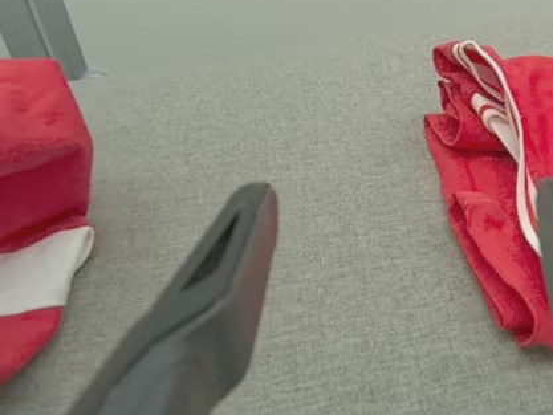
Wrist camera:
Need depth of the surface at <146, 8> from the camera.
Approximately 76.9 centimetres

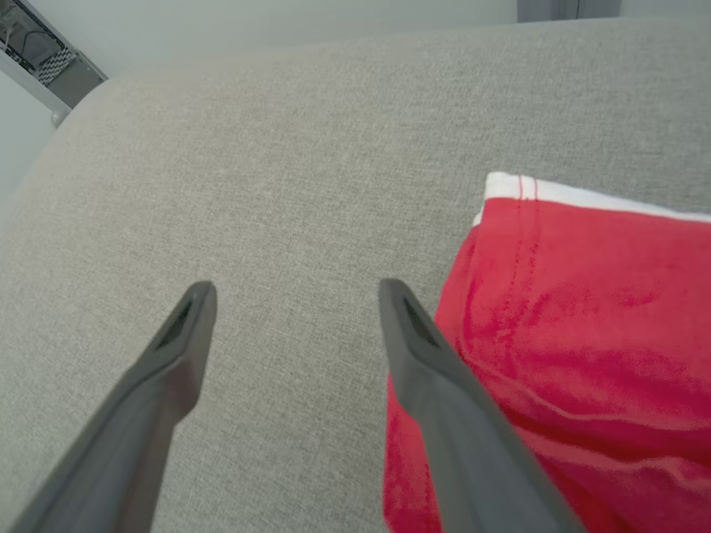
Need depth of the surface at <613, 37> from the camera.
Approximately 25.6 centimetres

